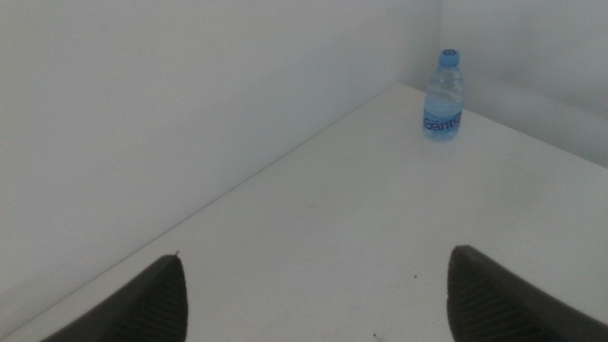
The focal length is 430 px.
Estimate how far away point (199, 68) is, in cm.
59.7
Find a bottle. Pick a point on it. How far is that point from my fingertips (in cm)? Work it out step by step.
Where the fingertips would meet: at (322, 276), depth ~ 11.9 cm
Bottle: at (444, 99), depth ~ 72.2 cm
Ahead = object depth - fingertip depth = 72.2 - 11.9 = 60.3 cm
Right of the fingertips ~ 22.3 cm
Down from the fingertips ~ -15.3 cm
Total distance = sqrt(ahead**2 + right**2 + down**2) = sqrt(60.3**2 + 22.3**2 + (-15.3)**2) = 66.1 cm
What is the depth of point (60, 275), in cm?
61.8
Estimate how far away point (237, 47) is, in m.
0.620
